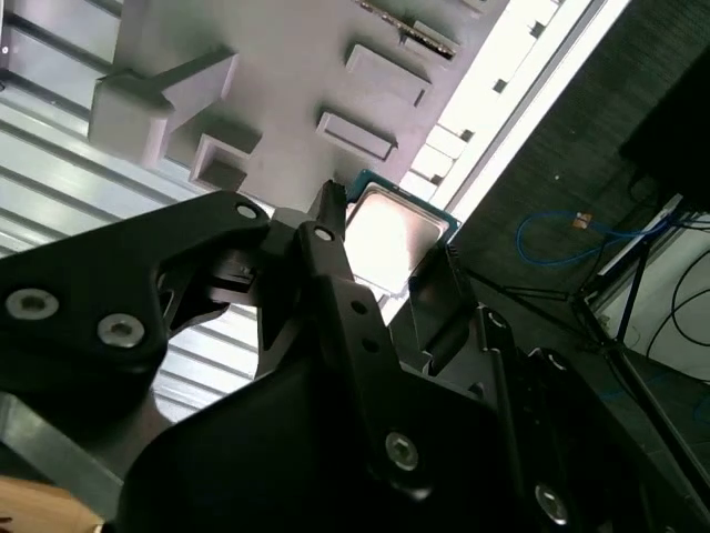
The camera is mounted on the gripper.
Taking the surface at (409,217) as the closer one, how much farther is the surface at (625,183)?
[A] 1.079 meters [B] 0.520 meters
A

is the camera less than 0.3 meters away from the surface at (385,282)
[A] Yes [B] No
A

Can you tell how far the surface at (119,192) is from the camera?
[A] 0.357 meters [B] 0.896 meters [C] 0.565 meters [D] 1.419 meters
A

Guess how far the surface at (624,364) is from the lens.
[A] 1.819 meters [B] 1.056 meters [C] 3.134 meters
B

How far apart are the surface at (409,217) and the surface at (385,282) in real space, point to point?
[A] 0.026 meters [B] 0.057 meters
A

Calculate the distance from the surface at (624,364) to the surface at (119,192).
[A] 0.320 meters [B] 0.604 meters [C] 1.140 meters
C

The surface at (594,337) — depth?
[A] 0.767 meters [B] 0.523 meters [C] 1.126 meters
C

How far away from the viewer does the surface at (677,136) sit?
[A] 0.136 meters [B] 0.269 meters [C] 1.064 meters [D] 0.535 meters
C

